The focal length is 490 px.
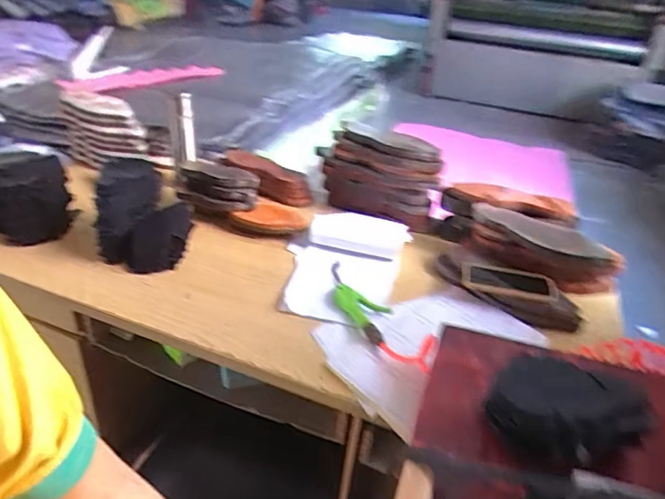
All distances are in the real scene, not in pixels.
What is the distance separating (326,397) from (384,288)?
1.050 feet

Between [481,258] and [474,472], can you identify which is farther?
[481,258]

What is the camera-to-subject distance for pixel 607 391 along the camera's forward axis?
1.806 feet

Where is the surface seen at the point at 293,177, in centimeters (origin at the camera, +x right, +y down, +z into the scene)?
(-10.1, -18.6, 126.0)

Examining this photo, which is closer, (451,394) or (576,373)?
(576,373)

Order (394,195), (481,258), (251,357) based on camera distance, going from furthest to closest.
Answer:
(394,195) → (481,258) → (251,357)

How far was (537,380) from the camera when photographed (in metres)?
0.57

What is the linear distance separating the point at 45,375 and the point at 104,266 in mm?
692

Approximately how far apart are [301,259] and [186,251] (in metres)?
0.24

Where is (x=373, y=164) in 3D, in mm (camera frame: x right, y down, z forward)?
(96, -201, 1158)

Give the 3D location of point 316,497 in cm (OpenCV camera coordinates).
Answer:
(-3.7, 55.9, 110.5)

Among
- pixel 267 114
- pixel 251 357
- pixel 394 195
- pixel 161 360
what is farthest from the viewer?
pixel 267 114

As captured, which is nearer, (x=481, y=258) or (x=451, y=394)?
(x=451, y=394)

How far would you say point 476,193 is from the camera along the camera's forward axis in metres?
1.13

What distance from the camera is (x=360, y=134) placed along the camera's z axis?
1.16 meters

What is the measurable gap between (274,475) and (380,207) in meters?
0.70

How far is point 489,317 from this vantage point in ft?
2.95

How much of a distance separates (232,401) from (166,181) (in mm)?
698

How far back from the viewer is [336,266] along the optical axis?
1.02m

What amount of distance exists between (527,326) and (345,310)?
33.3 centimetres

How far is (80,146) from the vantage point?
133.1 cm

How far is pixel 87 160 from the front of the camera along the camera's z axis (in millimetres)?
1351

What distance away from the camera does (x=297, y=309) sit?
896 mm
